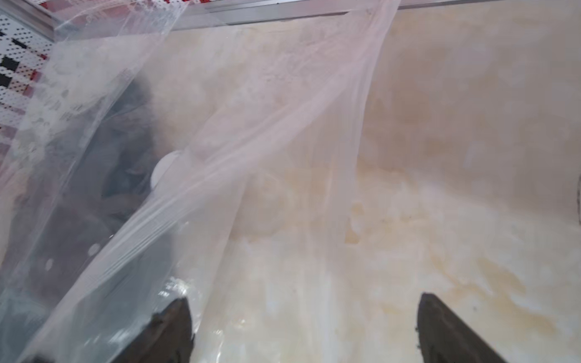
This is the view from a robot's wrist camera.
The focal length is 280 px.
If I'm looking through this camera, how far away is the surface at (x=357, y=226) (centimeters)?

23.2 centimeters

Distance of the surface at (x=251, y=225) relative to the surface at (x=394, y=170) (centimeters)?

13.9 centimeters

what depth is the surface at (x=570, y=362) at
Answer in centimeters.

16.4 centimeters

Which object, the surface at (x=382, y=157) or the surface at (x=251, y=225), has more distance to the camera?

the surface at (x=251, y=225)

does the surface at (x=579, y=27) exceed 9 centimeters in distance from the camera

yes

